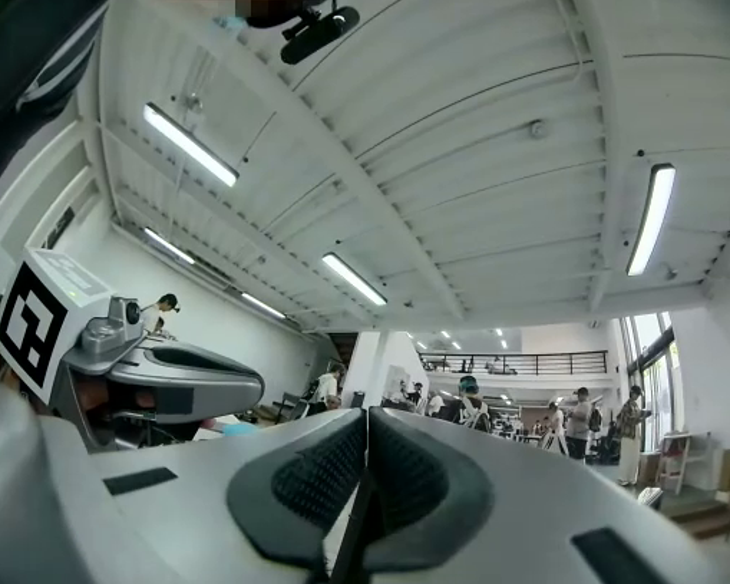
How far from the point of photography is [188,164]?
2.253 metres

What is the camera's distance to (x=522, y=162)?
1412 mm

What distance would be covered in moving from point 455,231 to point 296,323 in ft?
15.078

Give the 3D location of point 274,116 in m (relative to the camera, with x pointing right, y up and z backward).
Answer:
(-0.828, 1.608, -1.618)

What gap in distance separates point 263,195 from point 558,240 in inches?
139.60

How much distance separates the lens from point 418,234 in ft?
8.217

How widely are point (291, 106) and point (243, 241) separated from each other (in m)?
2.872

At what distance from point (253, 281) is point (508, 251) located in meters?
5.150

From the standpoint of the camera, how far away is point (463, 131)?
1.386m

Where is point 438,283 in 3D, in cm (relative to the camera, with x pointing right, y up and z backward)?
(102.2, 12.4, -295.1)

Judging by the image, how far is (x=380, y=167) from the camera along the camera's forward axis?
1.885 meters

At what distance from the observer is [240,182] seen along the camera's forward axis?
2.426 m

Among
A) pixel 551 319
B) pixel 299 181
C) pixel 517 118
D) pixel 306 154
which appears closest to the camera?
pixel 517 118

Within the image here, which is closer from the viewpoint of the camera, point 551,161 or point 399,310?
point 551,161

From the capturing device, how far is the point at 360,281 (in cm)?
297.0

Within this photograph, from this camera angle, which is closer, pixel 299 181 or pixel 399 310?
pixel 299 181

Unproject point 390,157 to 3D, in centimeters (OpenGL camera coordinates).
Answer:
(22.6, 120.7, -177.0)

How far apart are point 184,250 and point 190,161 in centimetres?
280.3

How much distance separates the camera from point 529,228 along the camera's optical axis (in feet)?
6.288

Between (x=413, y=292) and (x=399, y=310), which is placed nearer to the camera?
(x=413, y=292)

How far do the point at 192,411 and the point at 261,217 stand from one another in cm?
336.4

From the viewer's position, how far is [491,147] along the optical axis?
1.413m

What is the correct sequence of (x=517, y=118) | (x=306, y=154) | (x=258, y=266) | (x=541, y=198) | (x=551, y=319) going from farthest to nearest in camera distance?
1. (x=258, y=266)
2. (x=551, y=319)
3. (x=306, y=154)
4. (x=541, y=198)
5. (x=517, y=118)
